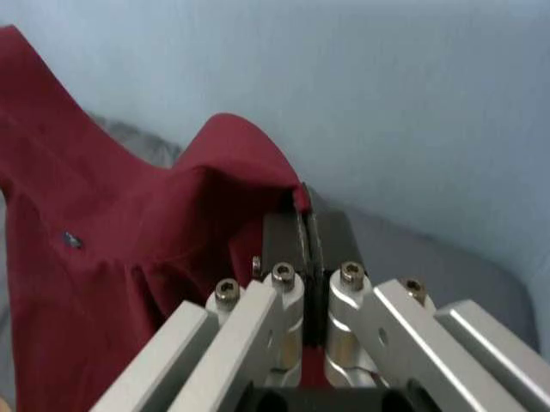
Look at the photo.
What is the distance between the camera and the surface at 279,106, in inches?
24.0 inches
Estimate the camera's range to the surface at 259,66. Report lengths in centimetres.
58.2 centimetres
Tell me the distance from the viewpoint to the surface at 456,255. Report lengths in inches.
21.4 inches
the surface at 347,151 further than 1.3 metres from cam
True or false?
False
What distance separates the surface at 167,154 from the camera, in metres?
0.837 metres
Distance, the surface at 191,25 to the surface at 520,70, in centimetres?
59.7 centimetres
